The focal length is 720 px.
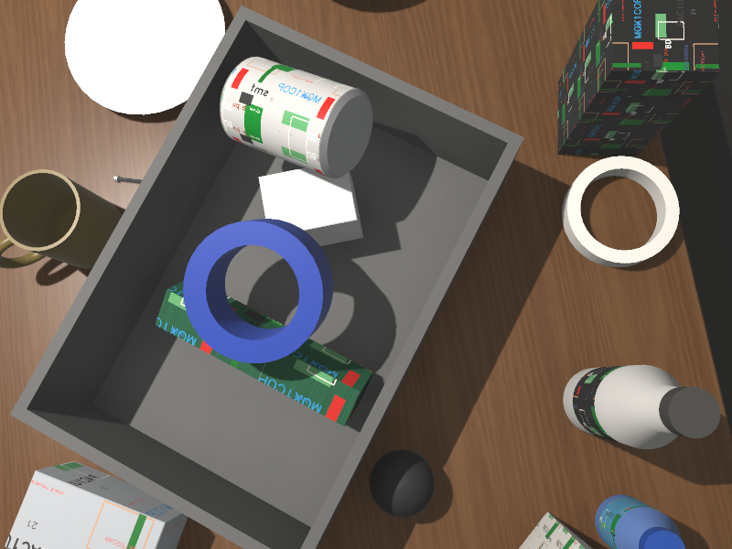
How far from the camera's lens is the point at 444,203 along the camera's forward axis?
2.258 ft

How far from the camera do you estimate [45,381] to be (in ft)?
1.883

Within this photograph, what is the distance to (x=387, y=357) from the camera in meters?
0.671

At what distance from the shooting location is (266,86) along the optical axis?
1.889 ft

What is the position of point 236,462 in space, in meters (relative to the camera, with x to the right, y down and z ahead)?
(-0.119, 0.173, 0.666)

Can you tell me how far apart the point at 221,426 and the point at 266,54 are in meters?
0.345

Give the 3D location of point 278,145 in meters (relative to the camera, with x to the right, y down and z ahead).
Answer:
(-0.070, -0.104, 0.580)

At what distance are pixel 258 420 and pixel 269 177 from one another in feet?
0.737

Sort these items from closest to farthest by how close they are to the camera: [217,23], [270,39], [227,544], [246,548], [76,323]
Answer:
[246,548], [76,323], [270,39], [227,544], [217,23]

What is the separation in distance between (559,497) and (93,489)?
0.406m

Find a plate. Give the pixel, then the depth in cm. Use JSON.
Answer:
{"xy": [142, 50], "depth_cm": 73.0}

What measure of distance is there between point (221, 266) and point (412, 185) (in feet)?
0.671

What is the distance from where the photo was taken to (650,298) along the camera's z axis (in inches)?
26.21

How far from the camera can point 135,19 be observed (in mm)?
735

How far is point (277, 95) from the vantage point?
1.869ft

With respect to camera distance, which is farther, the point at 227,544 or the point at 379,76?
the point at 227,544

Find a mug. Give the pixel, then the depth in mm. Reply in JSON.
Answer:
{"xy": [50, 216], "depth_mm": 694}

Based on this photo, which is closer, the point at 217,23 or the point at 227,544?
the point at 227,544

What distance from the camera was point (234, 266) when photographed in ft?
2.272

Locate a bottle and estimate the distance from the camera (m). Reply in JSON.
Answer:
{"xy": [639, 406], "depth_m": 0.482}
